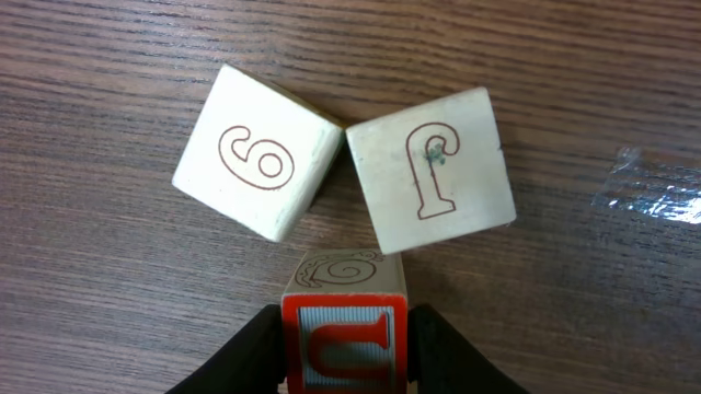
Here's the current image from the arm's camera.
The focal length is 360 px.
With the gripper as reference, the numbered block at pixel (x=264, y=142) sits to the left.
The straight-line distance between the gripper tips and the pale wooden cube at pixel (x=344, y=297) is 2.0 cm.
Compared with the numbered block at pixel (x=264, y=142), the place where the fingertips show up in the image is lower.
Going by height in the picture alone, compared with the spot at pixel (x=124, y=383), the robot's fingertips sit higher.
